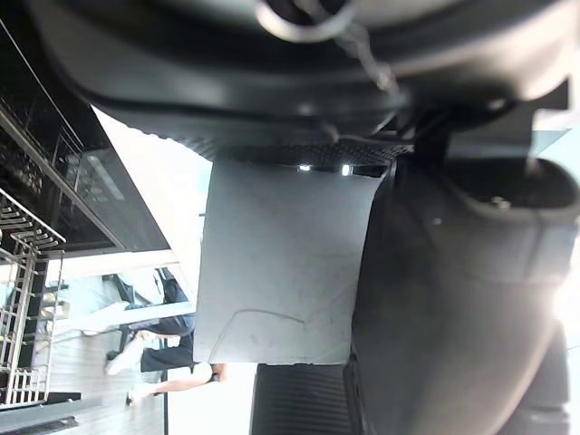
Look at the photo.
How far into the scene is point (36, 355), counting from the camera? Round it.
20 in
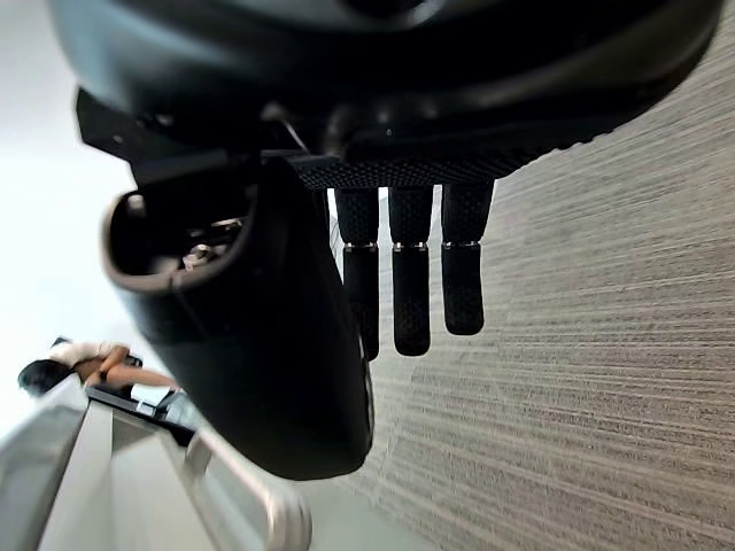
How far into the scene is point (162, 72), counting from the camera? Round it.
2 in
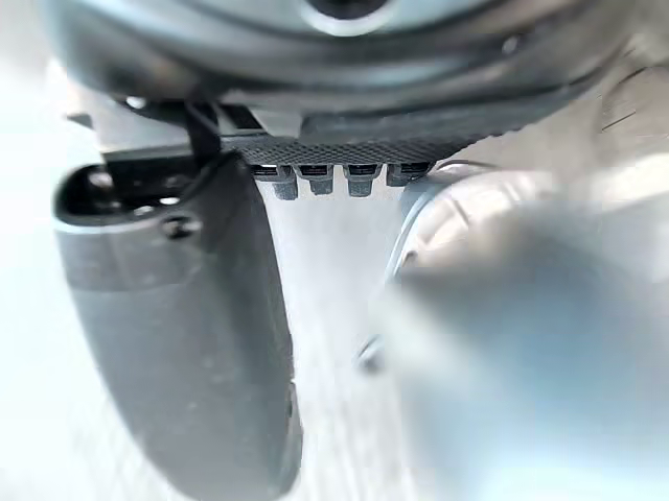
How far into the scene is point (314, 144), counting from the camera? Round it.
3 in
